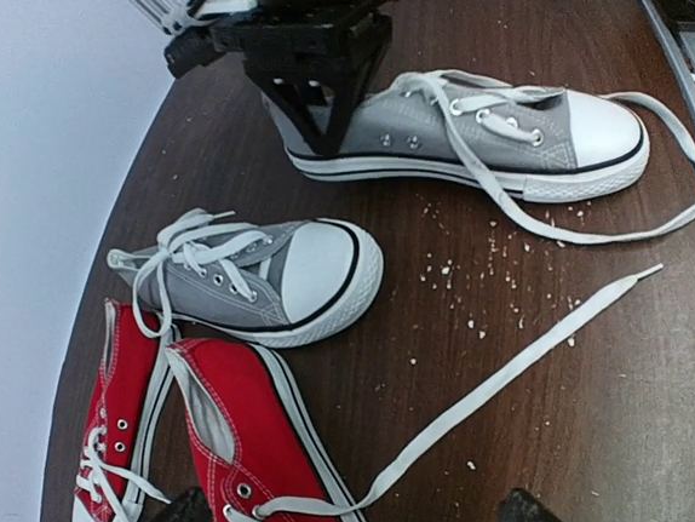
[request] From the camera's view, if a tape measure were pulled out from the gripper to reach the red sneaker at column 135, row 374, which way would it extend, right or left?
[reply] left
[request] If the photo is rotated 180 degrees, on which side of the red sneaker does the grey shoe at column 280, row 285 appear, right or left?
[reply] left
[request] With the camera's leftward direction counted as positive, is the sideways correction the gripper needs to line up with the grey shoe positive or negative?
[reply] positive
